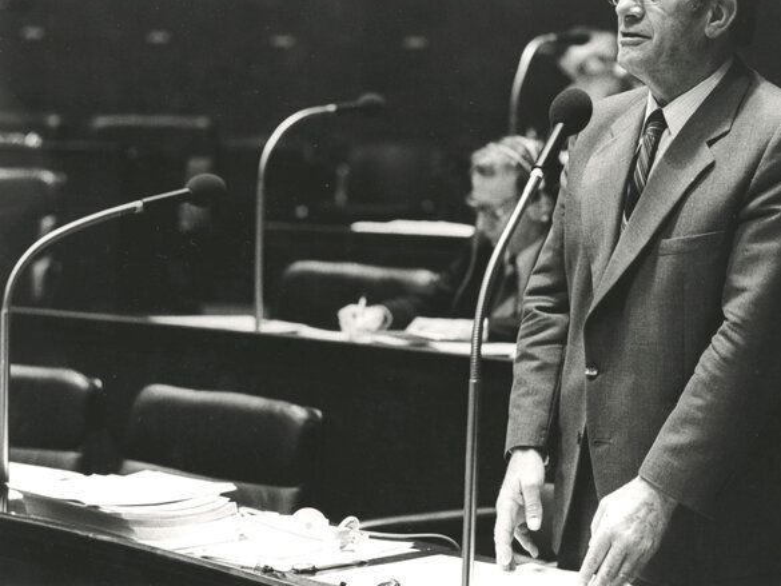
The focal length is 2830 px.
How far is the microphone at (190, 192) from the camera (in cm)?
561.3
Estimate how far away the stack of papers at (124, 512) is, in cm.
464.1
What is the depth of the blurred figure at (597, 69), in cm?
1136.7
